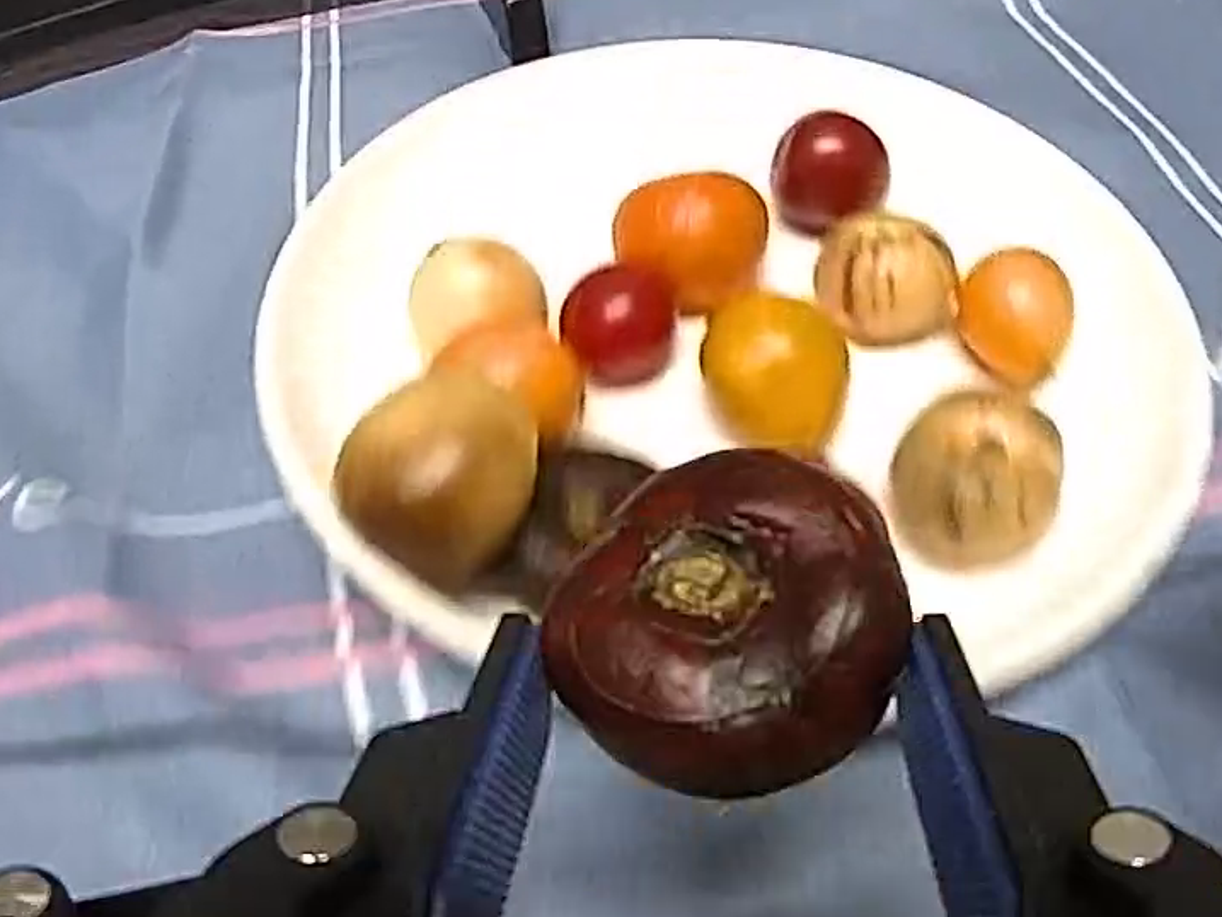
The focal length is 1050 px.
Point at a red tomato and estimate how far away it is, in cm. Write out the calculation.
Pixel: (619, 309)
Edges: (617, 263), (617, 384)
Apparent size = 384 − 263 = 121 px
True size ≈ 3.2 cm
Distance = focal length × true size ÷ apparent size = 1050 × 3.2 ÷ 121 = 27.8 cm
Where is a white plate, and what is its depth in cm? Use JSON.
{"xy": [534, 154], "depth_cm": 33.5}
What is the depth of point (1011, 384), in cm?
28.8
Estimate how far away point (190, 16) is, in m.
0.437
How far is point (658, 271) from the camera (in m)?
0.284
